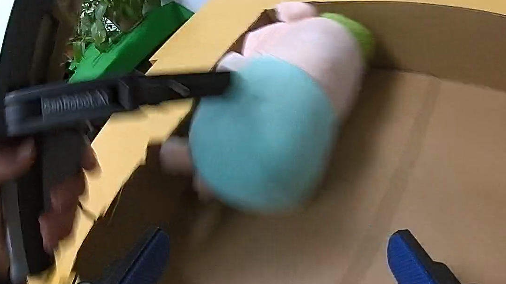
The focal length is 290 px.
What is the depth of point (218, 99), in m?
0.160
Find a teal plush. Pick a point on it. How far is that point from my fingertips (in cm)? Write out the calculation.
Where the fingertips would meet: at (278, 226), depth ≈ 12.9 cm
Teal plush: at (260, 142), depth ≈ 15.2 cm
Ahead = object depth − fingertip depth = 15.2 − 12.9 = 2.3 cm
Right of the fingertips ≈ -0.9 cm
Down from the fingertips ≈ -3.9 cm
Distance = √(ahead² + right² + down²) = √(2.3² + (-0.9)² + (-3.9)²) = 4.6 cm
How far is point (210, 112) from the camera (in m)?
0.163
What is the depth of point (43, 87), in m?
0.107
